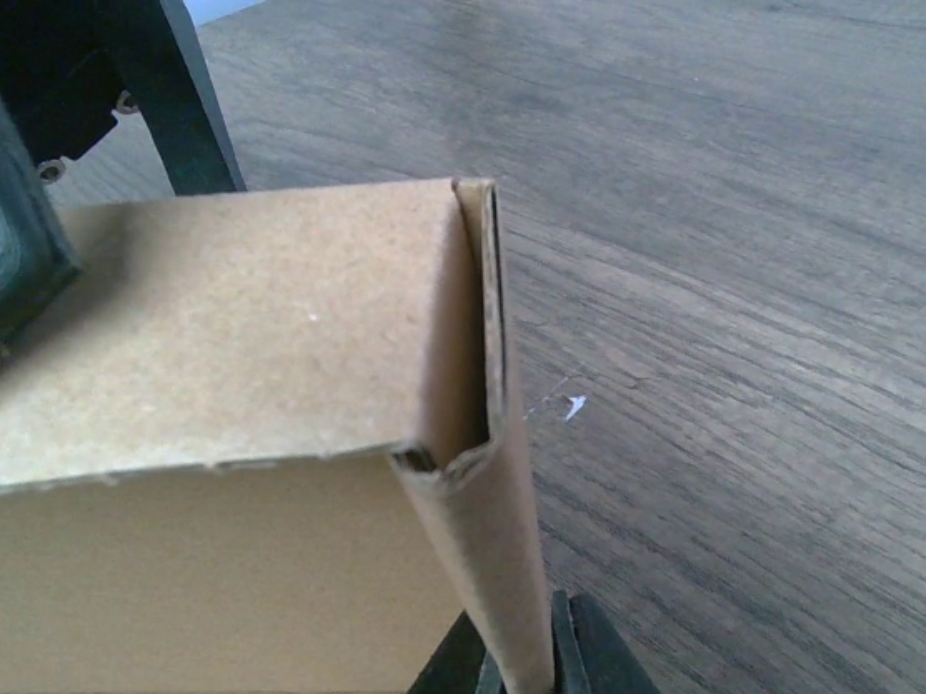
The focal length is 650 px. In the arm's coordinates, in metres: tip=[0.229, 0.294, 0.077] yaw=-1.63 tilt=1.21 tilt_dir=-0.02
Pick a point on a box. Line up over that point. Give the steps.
Box: at (202, 666)
Spot straight below the gripper: (530, 633)
Gap right in the picture ≈ -0.075 m
Gap up in the picture ≈ 0.013 m, after correcting for the viewing angle (in raw pixels, the point is below the landing spot)
Picture right, in the arm's axes = (cos(yaw), sin(yaw)) = (cos(-1.63), sin(-1.63)) = (-0.059, -0.998)
Picture up, in the arm's axes = (-sin(yaw), cos(yaw)) = (0.998, -0.059)
Move = gap right × picture right + gap up × picture up = -0.075 × (-0.059, -0.998) + 0.013 × (0.998, -0.059) = (0.017, 0.074) m
Target = tip + move = (0.229, 0.294) + (0.017, 0.074) = (0.246, 0.368) m
Distance to move = √(0.017² + 0.074²) = 0.076 m
Lined up already (within 0.02 m)? 0.076 ≥ 0.02, so no
